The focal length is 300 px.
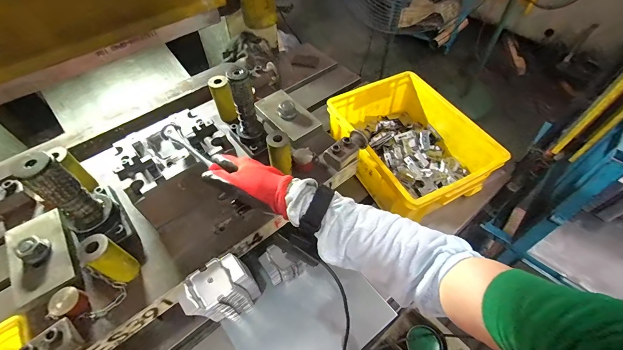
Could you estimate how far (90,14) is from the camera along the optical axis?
0.886 feet

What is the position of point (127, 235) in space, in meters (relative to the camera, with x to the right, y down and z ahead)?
(-0.303, 0.100, 0.497)

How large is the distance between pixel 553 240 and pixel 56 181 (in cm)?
124.0

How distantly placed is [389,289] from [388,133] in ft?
1.513

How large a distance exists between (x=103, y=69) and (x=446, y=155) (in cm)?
120.9

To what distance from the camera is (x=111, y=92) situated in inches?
41.64

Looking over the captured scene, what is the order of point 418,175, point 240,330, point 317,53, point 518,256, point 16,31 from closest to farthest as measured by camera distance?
point 16,31
point 240,330
point 418,175
point 518,256
point 317,53

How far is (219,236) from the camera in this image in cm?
52.0

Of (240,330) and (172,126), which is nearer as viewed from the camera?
(172,126)

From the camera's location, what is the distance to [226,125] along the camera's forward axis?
680mm

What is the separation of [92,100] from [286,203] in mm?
1015

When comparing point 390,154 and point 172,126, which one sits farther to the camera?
point 390,154

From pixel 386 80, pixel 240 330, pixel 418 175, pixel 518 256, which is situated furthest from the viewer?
pixel 518 256

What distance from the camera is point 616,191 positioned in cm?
92.1

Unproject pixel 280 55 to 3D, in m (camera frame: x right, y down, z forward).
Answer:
(-0.103, -0.403, 1.015)

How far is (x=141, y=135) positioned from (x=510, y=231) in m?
1.693

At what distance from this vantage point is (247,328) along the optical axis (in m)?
0.556

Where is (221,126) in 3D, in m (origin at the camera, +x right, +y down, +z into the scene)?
(-0.205, -0.111, 0.684)

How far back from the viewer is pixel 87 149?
0.766m

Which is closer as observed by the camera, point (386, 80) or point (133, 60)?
point (386, 80)

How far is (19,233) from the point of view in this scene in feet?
1.664

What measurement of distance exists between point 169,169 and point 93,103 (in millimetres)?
779

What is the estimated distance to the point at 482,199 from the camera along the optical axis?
75.7cm
